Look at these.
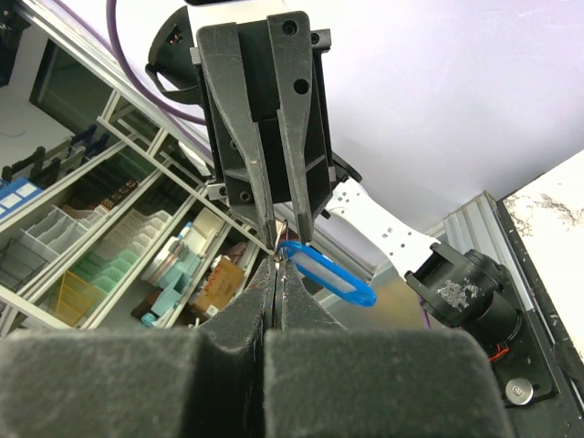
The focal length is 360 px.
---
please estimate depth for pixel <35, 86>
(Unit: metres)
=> approximately 2.62 m
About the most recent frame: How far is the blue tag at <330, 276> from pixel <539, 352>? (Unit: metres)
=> approximately 0.38 m
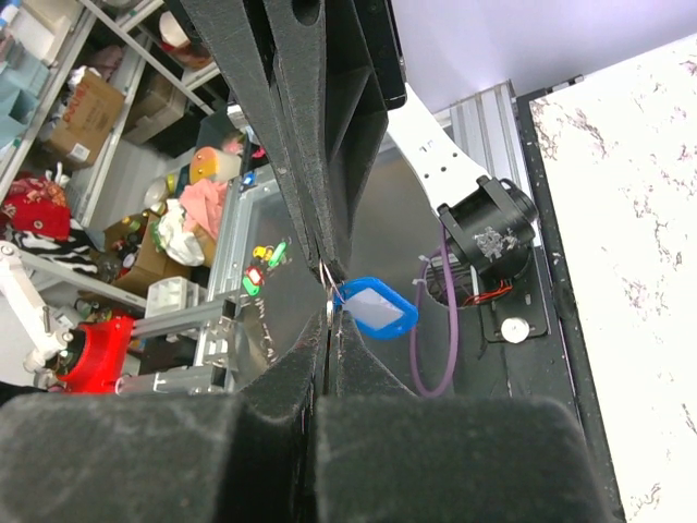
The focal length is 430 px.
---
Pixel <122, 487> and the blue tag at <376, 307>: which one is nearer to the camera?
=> pixel <122, 487>
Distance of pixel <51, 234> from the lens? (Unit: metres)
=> approximately 1.61 m
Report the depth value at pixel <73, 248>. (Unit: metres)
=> approximately 1.69 m
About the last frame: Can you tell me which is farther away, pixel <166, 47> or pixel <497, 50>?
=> pixel <166, 47>
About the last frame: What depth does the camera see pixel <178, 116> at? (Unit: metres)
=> approximately 2.40 m
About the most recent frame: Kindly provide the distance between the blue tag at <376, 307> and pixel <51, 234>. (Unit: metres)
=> approximately 1.87 m
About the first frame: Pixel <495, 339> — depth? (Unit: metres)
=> approximately 0.43 m
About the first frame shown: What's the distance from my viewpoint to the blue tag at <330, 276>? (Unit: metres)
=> approximately 0.16 m
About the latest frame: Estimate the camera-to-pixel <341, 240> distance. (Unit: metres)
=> approximately 0.14 m
